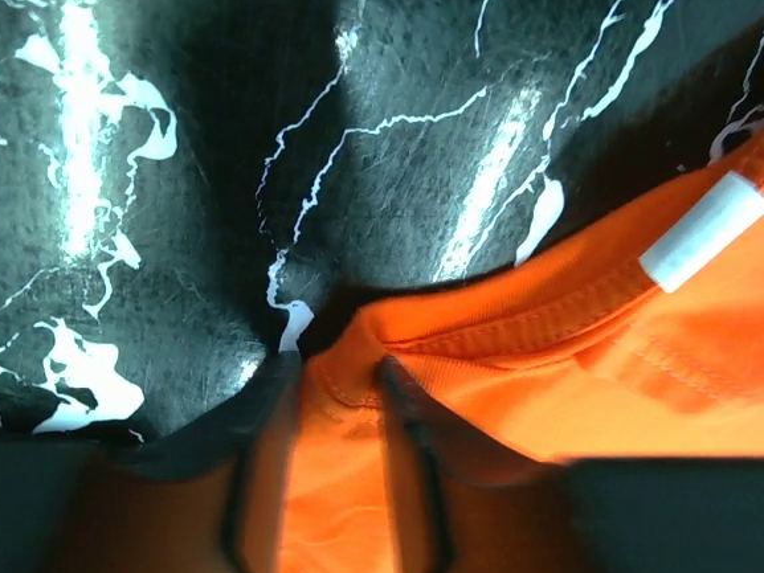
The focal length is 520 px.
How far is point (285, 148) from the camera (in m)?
0.112
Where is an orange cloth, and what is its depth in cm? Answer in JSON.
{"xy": [566, 355], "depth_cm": 14.9}
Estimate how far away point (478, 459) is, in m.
0.074
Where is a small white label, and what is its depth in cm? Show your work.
Pixel: (730, 207)
Opposite edges: (686, 213), (719, 251)
Apparent span = sqrt((719 - 686)^2 + (251 - 213)^2) = 50 px
True span ≈ 1.2 cm
Depth = focal length * true span / apparent span = 520 * 1.2 / 50 = 12.5 cm
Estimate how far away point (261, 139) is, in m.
0.110
